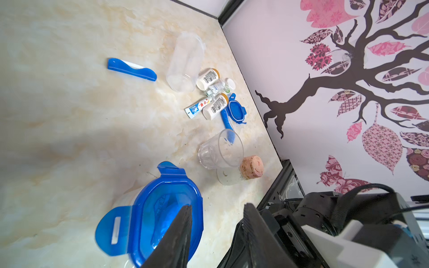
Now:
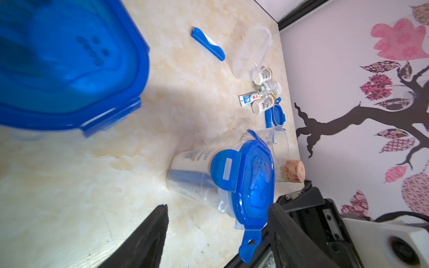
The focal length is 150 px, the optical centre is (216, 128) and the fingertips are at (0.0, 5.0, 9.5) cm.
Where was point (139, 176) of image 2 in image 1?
[71, 242]
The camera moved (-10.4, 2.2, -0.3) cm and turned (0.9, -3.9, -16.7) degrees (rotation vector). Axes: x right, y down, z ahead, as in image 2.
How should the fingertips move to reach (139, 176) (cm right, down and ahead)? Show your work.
Same point in image 1: (71, 242)
Lens distortion: small
Corrected for the turn = (71, 242) rotated by (-0.9, 3.9, 16.7) degrees = (64, 195)
Disparity in x = 64 − 139 = -75 px
Pixels from centre = 64 − 216 = -152 px
Depth = (focal length × move right − pixels from centre × move ahead) ÷ disparity = (150 × (-10.4) − (-152) × (-0.3)) ÷ (-75) = (-1560 − 45.6) ÷ (-75) = -1605.6 ÷ (-75) = 21.4 cm
Right of the camera ≈ -10.9 cm
Down from the camera ≈ 6.4 cm
From the fingertips = (right, down, depth) − fingertips = (-10.9, 6.4, 21.4) − (0.0, 5.0, 9.5) = (-10.9, 1.4, 11.9) cm
Between the fingers? no
